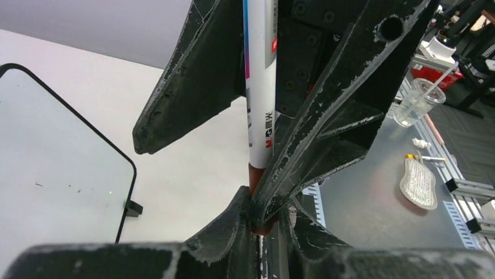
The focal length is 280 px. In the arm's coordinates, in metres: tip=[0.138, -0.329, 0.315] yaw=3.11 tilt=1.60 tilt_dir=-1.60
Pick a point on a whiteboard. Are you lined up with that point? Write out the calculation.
Whiteboard: at (64, 174)
Going straight down, the gripper lands at: (264, 190)
Error right in the image ≈ -0.190 m
Error up in the image ≈ 0.110 m
Image right, in the arm's axes = (cos(yaw), sin(yaw)) = (cos(3.11), sin(3.11)) = (-1.000, 0.032)
Image up, in the arm's axes = (-sin(yaw), cos(yaw)) = (-0.032, -1.000)
Move = error right × image right + error up × image up = -0.190 × (-1.000, 0.032) + 0.110 × (-0.032, -1.000) = (0.186, -0.116) m
Goal = tip + move = (0.138, -0.329) + (0.186, -0.116) = (0.324, -0.445) m
Length of the move = √(0.186² + (-0.116)²) = 0.219 m
Lined up (within 0.02 m)? 0.219 ≥ 0.02, so no
